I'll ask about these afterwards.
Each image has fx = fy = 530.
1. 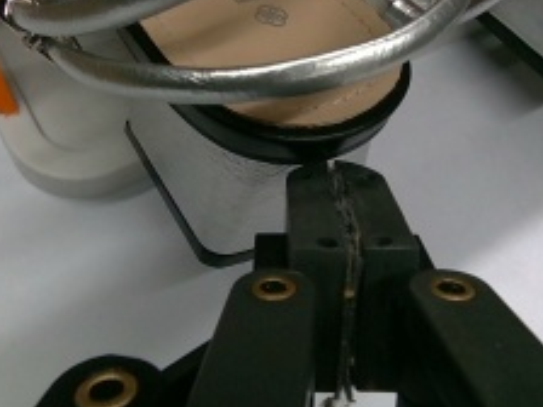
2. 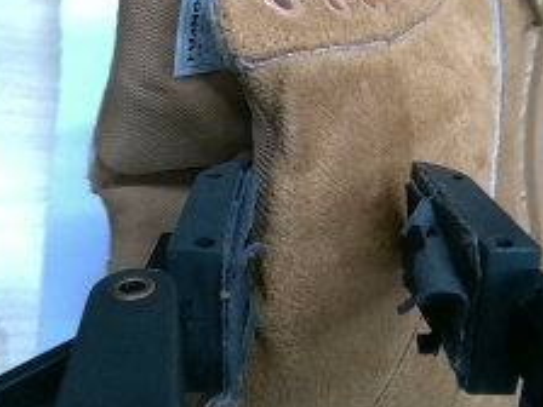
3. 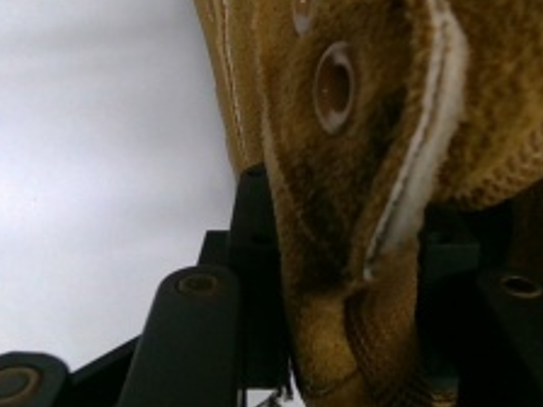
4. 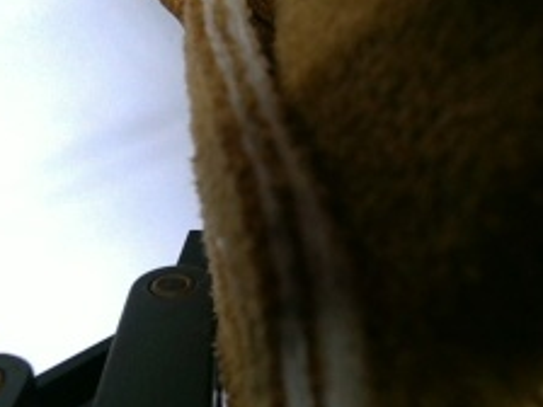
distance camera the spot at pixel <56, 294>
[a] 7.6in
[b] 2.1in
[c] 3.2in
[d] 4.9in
a
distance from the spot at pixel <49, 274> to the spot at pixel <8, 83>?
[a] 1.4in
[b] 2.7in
b
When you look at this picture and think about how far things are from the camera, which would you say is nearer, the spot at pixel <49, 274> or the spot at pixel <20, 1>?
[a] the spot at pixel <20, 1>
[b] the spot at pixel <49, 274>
a
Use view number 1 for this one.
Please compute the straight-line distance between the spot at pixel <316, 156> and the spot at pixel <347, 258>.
0.9in
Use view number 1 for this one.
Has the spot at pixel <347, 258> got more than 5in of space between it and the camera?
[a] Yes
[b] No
b
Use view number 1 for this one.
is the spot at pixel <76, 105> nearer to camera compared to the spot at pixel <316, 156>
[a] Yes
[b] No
b
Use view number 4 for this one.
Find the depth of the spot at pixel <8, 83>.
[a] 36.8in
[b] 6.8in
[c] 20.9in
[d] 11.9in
b
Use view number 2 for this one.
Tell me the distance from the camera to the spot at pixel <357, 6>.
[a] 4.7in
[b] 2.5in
a
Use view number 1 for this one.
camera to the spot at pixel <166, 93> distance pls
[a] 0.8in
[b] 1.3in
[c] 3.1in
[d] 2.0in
c
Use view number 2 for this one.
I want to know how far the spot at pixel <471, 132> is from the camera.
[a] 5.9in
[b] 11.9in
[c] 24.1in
a
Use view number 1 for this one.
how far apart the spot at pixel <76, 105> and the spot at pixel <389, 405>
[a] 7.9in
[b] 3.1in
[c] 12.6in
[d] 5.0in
d
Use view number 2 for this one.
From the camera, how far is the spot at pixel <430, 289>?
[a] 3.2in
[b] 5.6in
a
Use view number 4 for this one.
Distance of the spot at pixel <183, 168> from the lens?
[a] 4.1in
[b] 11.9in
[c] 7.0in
c
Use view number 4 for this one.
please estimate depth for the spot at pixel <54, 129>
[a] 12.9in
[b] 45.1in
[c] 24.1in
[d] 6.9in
d
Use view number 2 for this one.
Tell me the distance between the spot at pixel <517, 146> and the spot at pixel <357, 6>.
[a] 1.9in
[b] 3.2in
b
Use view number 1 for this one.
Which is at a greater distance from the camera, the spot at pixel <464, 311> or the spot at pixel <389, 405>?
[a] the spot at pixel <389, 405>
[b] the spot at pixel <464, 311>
a
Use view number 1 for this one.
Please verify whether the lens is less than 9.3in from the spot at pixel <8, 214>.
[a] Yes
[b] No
a
